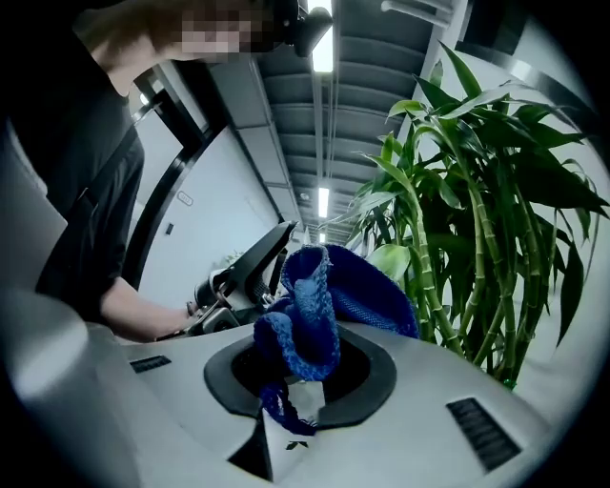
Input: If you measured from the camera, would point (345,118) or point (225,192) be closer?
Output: Point (345,118).
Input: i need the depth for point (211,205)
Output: 2.20 m.
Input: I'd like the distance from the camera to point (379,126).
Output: 1.59 m.
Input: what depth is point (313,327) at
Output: 0.07 m.
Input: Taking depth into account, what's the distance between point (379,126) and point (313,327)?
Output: 2.51 m.
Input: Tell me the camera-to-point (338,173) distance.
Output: 2.73 m.
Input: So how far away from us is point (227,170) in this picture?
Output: 2.34 m.
